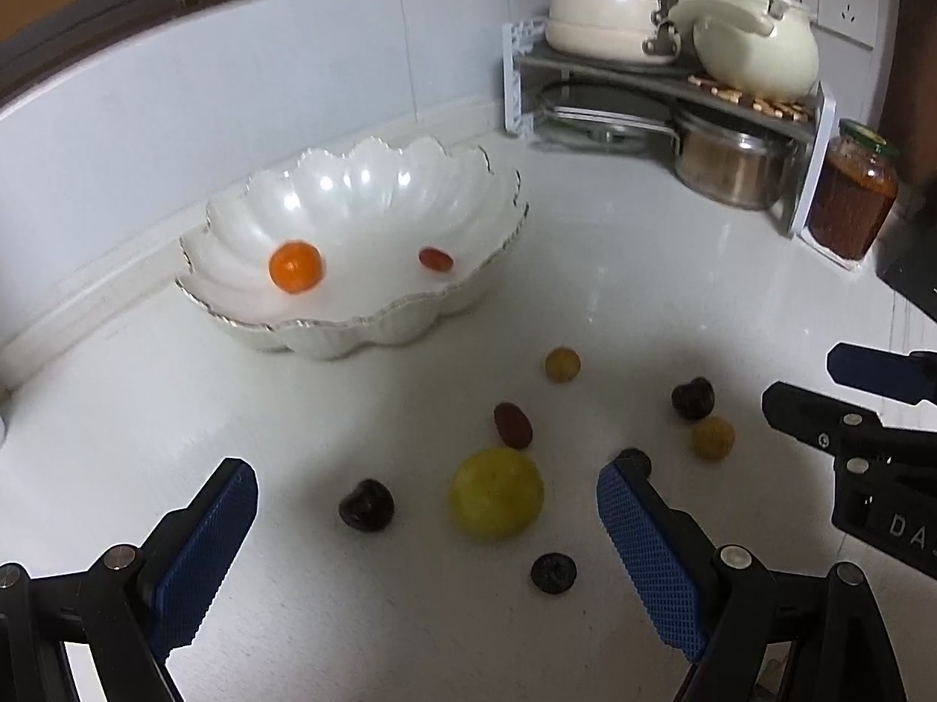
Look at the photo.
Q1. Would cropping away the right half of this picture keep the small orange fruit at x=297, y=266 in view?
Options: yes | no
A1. yes

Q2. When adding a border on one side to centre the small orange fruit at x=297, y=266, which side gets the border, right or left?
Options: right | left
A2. left

